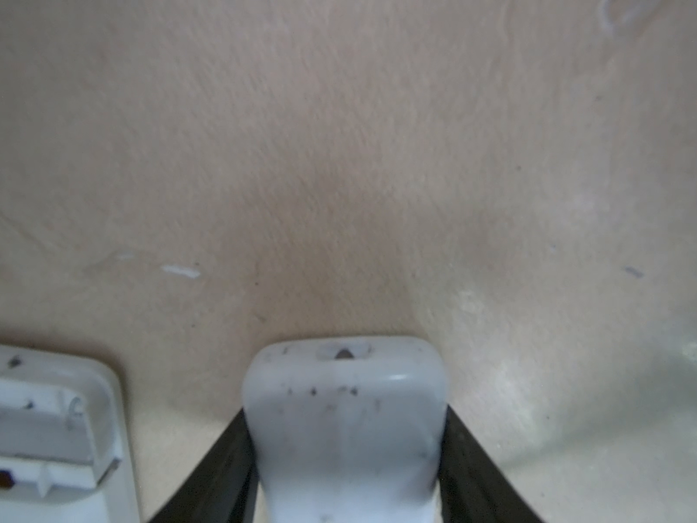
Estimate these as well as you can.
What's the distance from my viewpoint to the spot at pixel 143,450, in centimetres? 8.9 cm
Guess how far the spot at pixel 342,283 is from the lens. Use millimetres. 72 mm
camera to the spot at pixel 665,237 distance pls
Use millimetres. 67 mm
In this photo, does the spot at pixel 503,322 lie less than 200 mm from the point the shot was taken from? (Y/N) Y
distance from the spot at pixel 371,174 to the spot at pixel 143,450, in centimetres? 10.1 cm
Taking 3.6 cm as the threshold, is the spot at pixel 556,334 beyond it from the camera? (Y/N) Y
